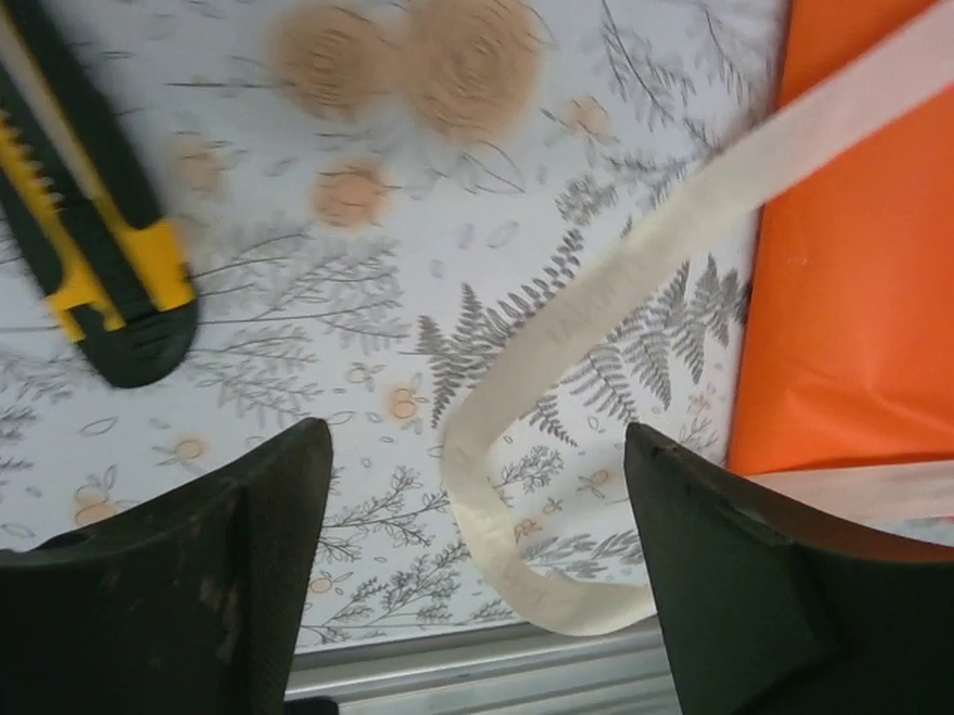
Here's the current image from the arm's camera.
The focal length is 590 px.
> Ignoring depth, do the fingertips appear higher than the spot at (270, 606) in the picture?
Yes.
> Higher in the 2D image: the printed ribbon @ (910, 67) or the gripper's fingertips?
The printed ribbon @ (910, 67).
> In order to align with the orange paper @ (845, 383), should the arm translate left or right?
Right.
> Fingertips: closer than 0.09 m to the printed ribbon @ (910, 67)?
No.
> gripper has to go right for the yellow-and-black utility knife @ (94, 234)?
No.
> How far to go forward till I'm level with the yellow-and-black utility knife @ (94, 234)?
4.2 cm.
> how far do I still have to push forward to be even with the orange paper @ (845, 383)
7.1 cm.
